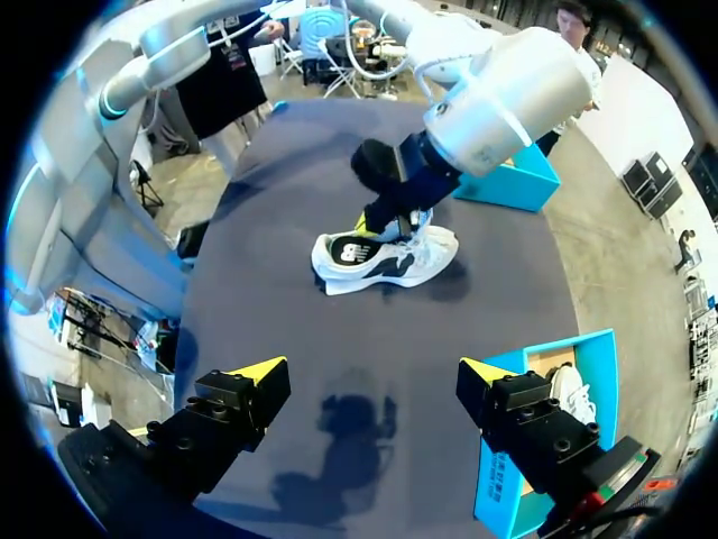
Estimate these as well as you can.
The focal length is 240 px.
### Point column 505, row 340 — depth? Roughly is fine.
43 centimetres

### Depth reading at point column 287, row 449? Roughly is fine.
32 centimetres

### How much farther into the scene does point column 368, row 191 lie than point column 249, row 240? Roughly is fine.
8 centimetres

